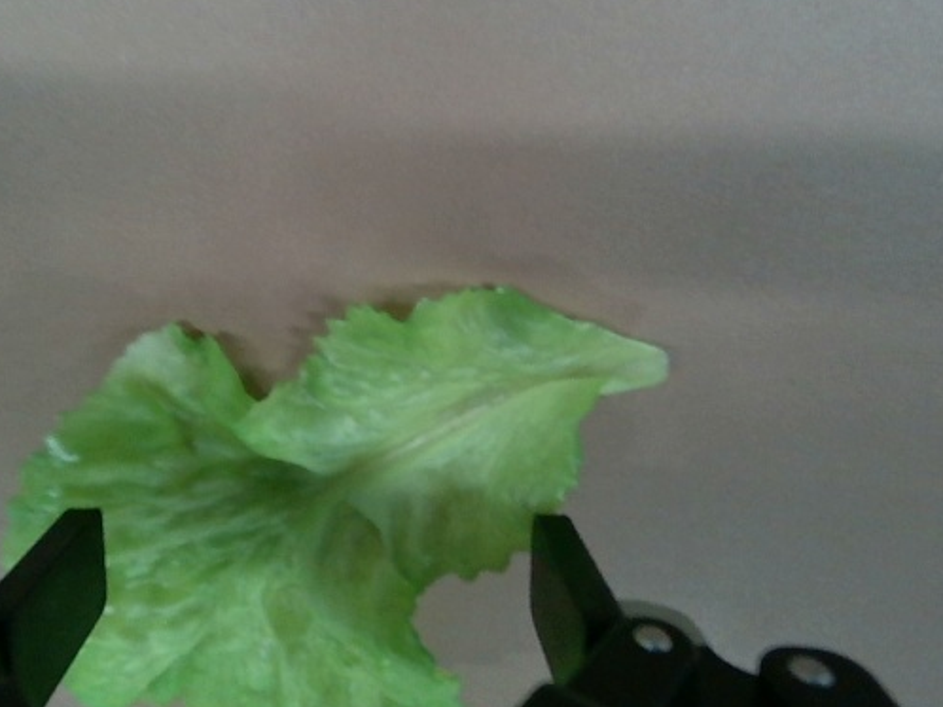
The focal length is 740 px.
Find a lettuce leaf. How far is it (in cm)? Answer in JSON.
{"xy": [281, 525], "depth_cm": 17.3}
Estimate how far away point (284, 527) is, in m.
0.172
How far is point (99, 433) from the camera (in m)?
0.160
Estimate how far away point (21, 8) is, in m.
0.149
